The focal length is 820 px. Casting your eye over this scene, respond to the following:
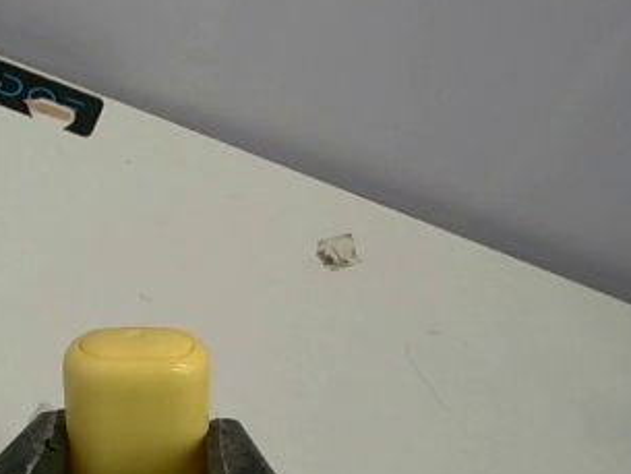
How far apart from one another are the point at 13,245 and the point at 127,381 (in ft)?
0.950

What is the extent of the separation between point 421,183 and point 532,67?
94mm

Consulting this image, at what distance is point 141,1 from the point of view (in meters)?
0.439

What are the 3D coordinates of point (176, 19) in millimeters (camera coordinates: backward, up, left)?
(-446, 116, 75)

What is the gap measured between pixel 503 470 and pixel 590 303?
154mm

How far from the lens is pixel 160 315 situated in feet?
1.296

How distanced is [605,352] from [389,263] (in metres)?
0.142

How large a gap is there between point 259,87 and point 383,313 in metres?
0.145

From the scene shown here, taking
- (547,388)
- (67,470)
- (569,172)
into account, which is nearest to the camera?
(67,470)

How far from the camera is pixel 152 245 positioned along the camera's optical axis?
1.380 ft

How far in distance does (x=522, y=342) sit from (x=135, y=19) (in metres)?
0.283

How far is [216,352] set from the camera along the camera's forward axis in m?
0.394

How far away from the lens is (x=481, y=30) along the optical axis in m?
0.444

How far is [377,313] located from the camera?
0.456 meters

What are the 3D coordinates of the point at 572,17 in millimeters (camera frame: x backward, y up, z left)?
(-436, 104, -121)

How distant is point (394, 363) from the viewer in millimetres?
439

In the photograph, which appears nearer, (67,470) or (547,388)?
(67,470)

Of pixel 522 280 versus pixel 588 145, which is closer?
pixel 588 145

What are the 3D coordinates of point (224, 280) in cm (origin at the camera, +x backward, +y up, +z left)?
(-42.6, -2.3, 4.8)

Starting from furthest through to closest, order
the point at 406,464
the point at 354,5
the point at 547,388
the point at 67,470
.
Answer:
the point at 547,388 > the point at 354,5 > the point at 406,464 > the point at 67,470

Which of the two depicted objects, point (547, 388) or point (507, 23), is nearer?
point (507, 23)

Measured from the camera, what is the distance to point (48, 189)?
41.6 centimetres

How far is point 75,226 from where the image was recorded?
1.338 feet
